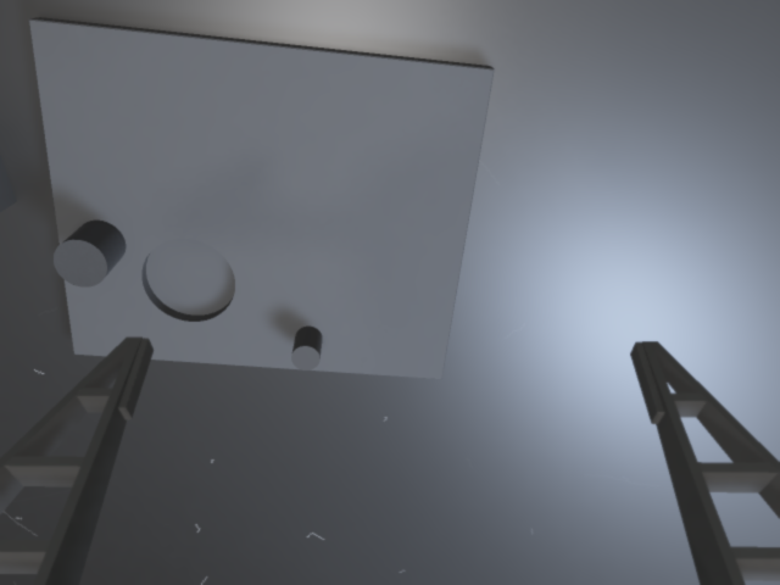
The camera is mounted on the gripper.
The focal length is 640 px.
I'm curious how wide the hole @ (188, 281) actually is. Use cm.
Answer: 4.3
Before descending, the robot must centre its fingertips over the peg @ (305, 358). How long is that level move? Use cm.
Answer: 9.2
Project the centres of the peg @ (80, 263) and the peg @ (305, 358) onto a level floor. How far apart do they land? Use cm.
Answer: 10.4
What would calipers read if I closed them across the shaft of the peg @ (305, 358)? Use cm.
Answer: 1.3
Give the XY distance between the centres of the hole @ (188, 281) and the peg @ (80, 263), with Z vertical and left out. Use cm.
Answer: 4.2
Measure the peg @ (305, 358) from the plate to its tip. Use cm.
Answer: 1.9
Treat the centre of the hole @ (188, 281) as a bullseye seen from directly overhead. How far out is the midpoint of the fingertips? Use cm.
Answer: 10.4
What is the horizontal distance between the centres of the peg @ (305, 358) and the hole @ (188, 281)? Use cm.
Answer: 6.3
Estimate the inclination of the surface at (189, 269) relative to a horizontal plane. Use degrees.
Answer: 0
